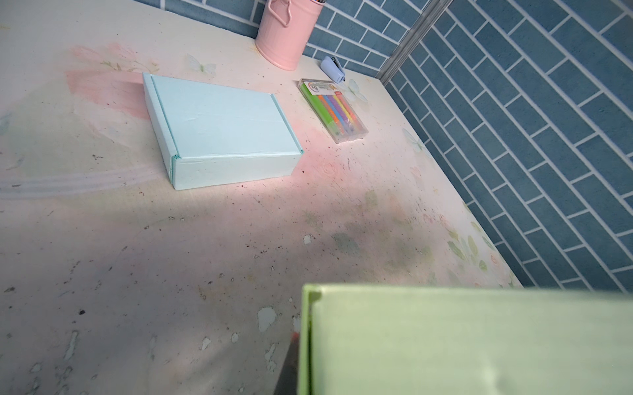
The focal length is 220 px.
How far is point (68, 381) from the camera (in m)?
0.140
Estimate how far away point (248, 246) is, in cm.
24.1
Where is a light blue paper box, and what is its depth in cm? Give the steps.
Position in the image: (225, 135)
Endpoints: (219, 85), (231, 182)
Size in pixels = sqrt((231 - 219)^2 + (182 - 85)^2) = 98 px
Actual size ≈ 11.2 cm
Depth = focal length * actual size / size in pixels = 220 * 11.2 / 98 = 25.1 cm
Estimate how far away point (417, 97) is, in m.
0.721
